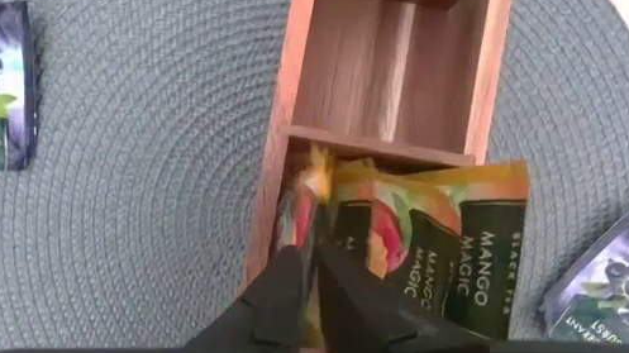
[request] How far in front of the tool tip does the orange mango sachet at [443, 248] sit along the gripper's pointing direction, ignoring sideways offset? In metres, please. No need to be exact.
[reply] Roughly 0.02 metres ahead of the tips.
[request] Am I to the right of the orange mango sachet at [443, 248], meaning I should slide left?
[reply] No.
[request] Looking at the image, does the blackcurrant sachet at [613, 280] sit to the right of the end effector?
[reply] Yes.
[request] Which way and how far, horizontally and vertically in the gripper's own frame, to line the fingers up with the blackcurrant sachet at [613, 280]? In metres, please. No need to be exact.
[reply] Shift 0.15 metres right and 0.05 metres down.
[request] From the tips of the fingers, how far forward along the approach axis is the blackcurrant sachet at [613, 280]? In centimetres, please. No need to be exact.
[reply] I'd say 7 centimetres.
